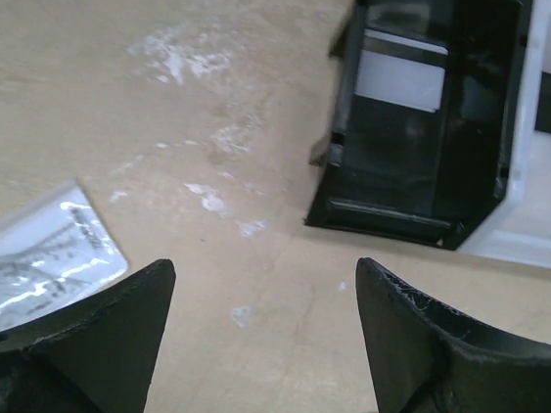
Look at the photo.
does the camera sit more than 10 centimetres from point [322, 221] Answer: yep
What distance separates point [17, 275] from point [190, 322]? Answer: 13.2 centimetres
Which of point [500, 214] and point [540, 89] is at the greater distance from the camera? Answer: point [540, 89]
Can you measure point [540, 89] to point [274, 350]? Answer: 32.0 centimetres
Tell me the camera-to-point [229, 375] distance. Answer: 30.2 centimetres
